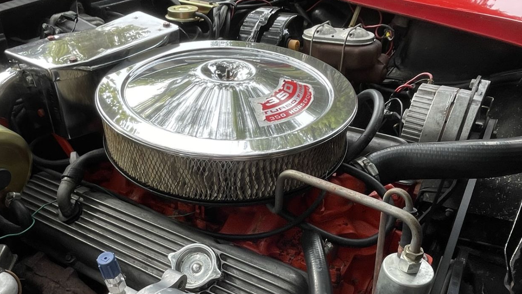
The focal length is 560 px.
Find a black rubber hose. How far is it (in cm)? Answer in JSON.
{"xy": [488, 154], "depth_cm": 77.3}
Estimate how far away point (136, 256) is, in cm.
77.8
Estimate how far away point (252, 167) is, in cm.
70.3
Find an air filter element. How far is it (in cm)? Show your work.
Location: (225, 118)
Edge pixels: (106, 123), (354, 114)
Span in pixels = sqrt((354 - 106)**2 + (123 - 114)**2) = 248 px
True span ~ 33.3 cm
Depth = focal length * true span / span in pixels = 560 * 33.3 / 248 = 75.2 cm
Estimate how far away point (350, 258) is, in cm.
80.1
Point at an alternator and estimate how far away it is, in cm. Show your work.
Location: (443, 112)
Edge pixels: (400, 133), (489, 85)
Span in pixels = sqrt((489 - 400)**2 + (133 - 85)**2) = 101 px
True span ~ 16.2 cm
Depth = focal length * true span / span in pixels = 560 * 16.2 / 101 = 89.8 cm
